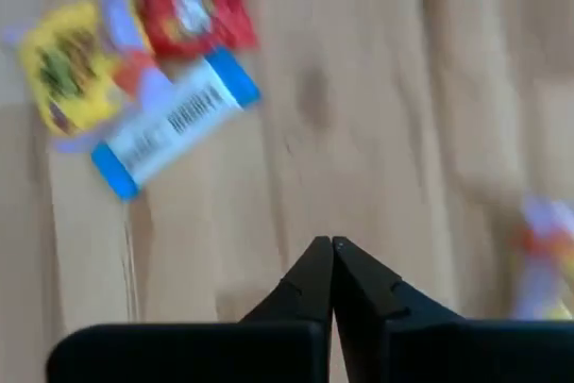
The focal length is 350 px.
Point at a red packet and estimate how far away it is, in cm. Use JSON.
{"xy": [190, 26], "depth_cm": 19.4}
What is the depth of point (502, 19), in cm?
19.0
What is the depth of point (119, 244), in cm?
19.5
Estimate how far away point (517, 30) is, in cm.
18.9
